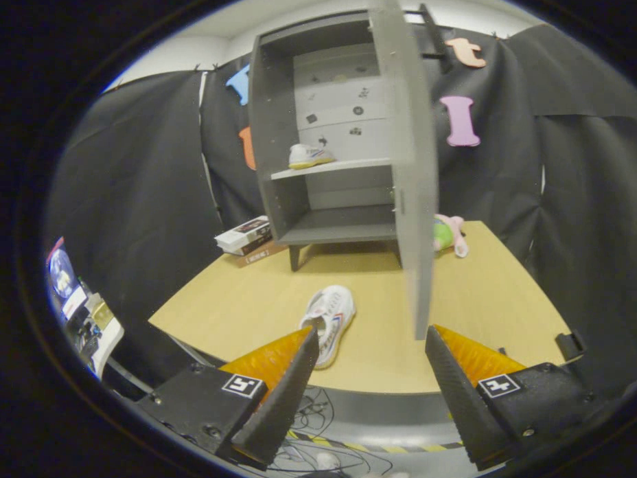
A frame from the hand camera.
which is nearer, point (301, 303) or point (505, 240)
I'd say point (301, 303).
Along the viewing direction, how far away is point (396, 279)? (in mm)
It's 558 mm away.
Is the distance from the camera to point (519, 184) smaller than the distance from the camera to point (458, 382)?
No
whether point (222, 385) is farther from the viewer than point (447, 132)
No
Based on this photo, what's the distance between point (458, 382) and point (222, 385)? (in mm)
~105 mm
